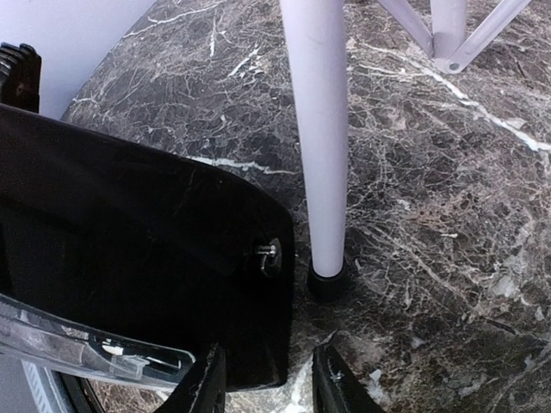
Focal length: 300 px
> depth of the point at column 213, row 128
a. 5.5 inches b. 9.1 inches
b. 9.1 inches
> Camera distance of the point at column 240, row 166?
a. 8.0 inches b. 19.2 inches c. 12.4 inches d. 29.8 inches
a. 8.0 inches
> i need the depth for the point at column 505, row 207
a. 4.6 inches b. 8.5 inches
a. 4.6 inches
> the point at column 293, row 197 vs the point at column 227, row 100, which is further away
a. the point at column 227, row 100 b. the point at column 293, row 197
a. the point at column 227, row 100
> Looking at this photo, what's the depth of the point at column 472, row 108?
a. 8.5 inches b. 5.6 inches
b. 5.6 inches
